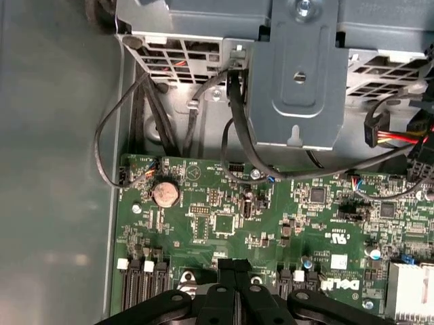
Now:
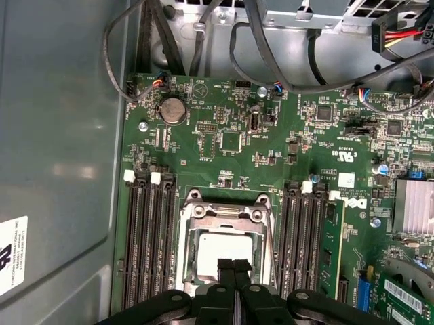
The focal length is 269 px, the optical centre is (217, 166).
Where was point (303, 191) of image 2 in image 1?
[295, 280]
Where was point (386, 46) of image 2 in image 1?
[378, 142]
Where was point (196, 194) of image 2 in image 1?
[189, 275]
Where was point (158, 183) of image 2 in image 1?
[151, 271]
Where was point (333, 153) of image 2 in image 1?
[326, 235]
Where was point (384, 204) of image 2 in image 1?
[377, 285]
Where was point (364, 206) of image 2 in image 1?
[357, 288]
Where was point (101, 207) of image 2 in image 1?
[95, 297]
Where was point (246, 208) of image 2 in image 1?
hidden
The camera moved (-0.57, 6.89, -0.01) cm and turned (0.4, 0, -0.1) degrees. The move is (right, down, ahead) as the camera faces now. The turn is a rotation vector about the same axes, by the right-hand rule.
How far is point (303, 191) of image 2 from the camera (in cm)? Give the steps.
Match in image 1: (295, 280)
Lens distortion: small
With the camera's turn undone = (295, 280) rotated by (-0.4, 0, 0.1) degrees = (295, 282)
Shift in y = 282 - 191 = 91 px
Pixels from centre = 282 - 166 = 116 px
Depth = (focal length * move down - pixels from centre * move ahead) / shift = (269 * 6.89 - 116 * (-0.01)) / 91 = (1853.41 - (-1.16)) / 91 = 1854.57 / 91 = 20.4 cm
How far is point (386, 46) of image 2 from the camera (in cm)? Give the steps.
Match in image 1: (378, 142)
Lens distortion: small
With the camera's turn undone = (378, 142) rotated by (-0.4, 0, 0.1) degrees = (378, 144)
Shift in y = 144 - 46 = 98 px
Pixels from centre = 144 - 166 = -22 px
Depth = (focal length * move down - pixels from centre * move ahead) / shift = (269 * 6.89 - (-22) * (-0.01)) / 98 = (1853.41 - 0.22) / 98 = 1853.19 / 98 = 18.9 cm
